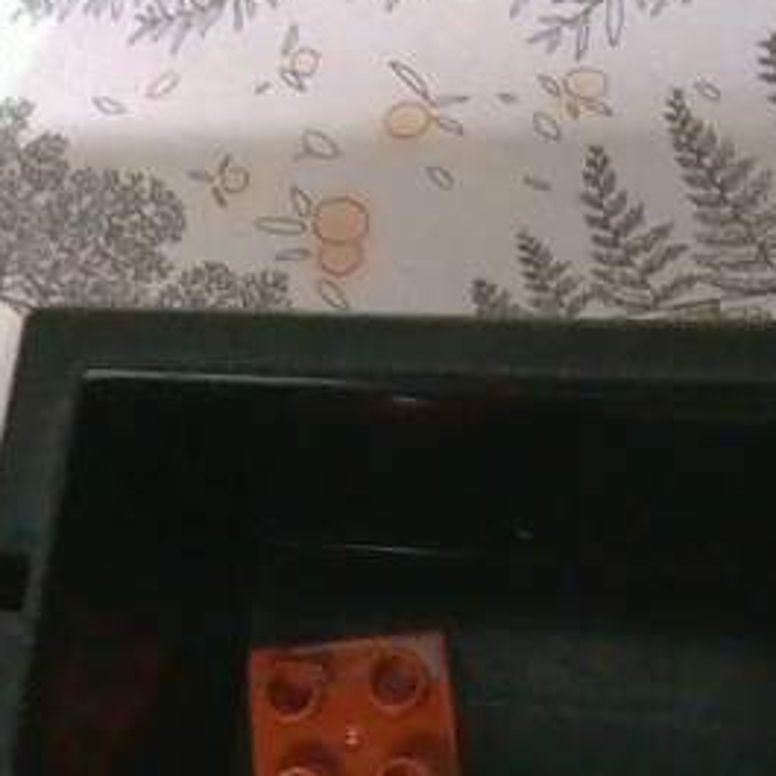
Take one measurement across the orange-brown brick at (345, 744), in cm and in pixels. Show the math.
True size ≈ 3.0 cm
Edges: (257, 753), (455, 735)
Size in pixels = √((455 - 257)² + (753 - 735)²) = 199 px
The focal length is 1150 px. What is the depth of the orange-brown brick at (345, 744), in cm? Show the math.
Depth = focal length × true size / size in pixels = 1150 × 3.0 / 199 = 17.3 cm
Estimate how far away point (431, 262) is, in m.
0.215
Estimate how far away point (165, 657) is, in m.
0.161
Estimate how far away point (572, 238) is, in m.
0.209
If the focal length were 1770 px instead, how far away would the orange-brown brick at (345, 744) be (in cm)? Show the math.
Depth = focal length × true size / size in pixels = 1770 × 3.0 / 199 = 26.7 cm
